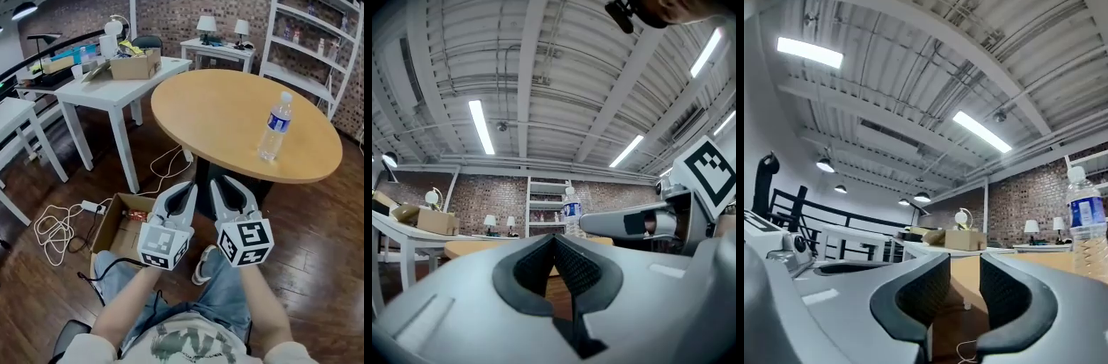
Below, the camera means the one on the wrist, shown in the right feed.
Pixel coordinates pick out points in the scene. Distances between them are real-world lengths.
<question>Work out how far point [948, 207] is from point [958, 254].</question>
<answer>approx. 4.39 meters</answer>
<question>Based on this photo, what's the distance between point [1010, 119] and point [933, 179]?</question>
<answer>approx. 3.28 meters</answer>
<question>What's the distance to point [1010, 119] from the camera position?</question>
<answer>approx. 2.04 meters</answer>
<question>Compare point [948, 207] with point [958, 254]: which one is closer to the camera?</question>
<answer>point [958, 254]</answer>
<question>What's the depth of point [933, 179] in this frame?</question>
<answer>approx. 4.84 meters</answer>
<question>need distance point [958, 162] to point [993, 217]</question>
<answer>approx. 1.88 meters</answer>
